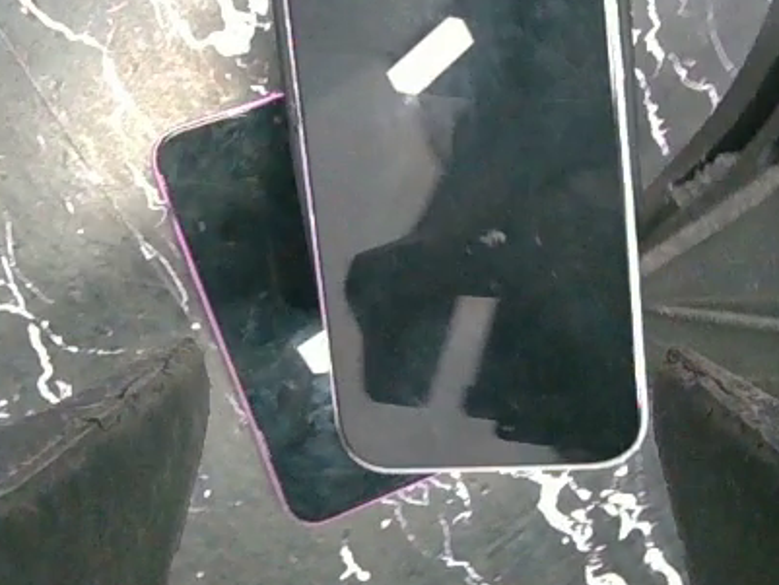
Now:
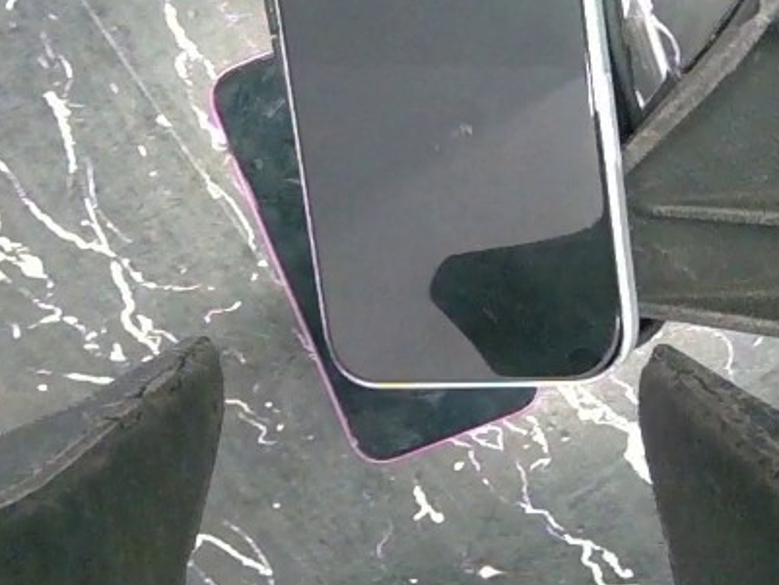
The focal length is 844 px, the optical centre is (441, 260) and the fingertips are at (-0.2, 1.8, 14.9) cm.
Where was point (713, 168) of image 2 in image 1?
[712, 276]
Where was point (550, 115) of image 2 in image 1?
[582, 232]
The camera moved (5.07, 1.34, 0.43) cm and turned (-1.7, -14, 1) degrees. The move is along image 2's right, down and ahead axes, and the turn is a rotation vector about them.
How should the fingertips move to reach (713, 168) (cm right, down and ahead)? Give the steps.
Same point in image 1: (712, 276)
Lens distortion: small
Corrected for the turn = (712, 276) rotated by (1.7, 14, -1) degrees = (964, 244)
Parallax in x = 964 - 713 = 251 px
Pixels from centre = 964 - 441 = 523 px
Depth = (focal length * move right - pixels from centre * move ahead) / parallax = (844 * 5.07 - 523 * 0.43) / 251 = (4279.08 - 224.89) / 251 = 4054.19 / 251 = 16.2 cm
Right of the camera = (x - centre x) * depth / focal length = (713 - 441) * 16.2 / 844 = 5.2 cm
Down from the camera = (y - centre y) * depth / focal length = (168 - 260) * 16.2 / 844 = -1.8 cm
From the fingertips = (right, down, depth) - fingertips = (5.2, -1.8, 16.2) - (-0.2, 1.8, 14.9) = (5.4, -3.6, 1.3) cm
Between the fingers? no
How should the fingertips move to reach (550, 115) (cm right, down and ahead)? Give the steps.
Same point in image 1: (582, 232)
Lens distortion: small
Corrected for the turn = (582, 232) rotated by (1.7, 14, -1) degrees = (807, 199)
Parallax in x = 807 - 550 = 257 px
Pixels from centre = 807 - 441 = 366 px
Depth = (focal length * move right - pixels from centre * move ahead) / parallax = (844 * 5.07 - 366 * 0.43) / 257 = (4279.08 - 157.38) / 257 = 4121.7 / 257 = 16.0 cm
Right of the camera = (x - centre x) * depth / focal length = (550 - 441) * 16.0 / 844 = 2.1 cm
Down from the camera = (y - centre y) * depth / focal length = (115 - 260) * 16.0 / 844 = -2.7 cm
From the fingertips = (right, down, depth) - fingertips = (2.1, -2.7, 16.0) - (-0.2, 1.8, 14.9) = (2.3, -4.5, 1.1) cm
Between the fingers? no
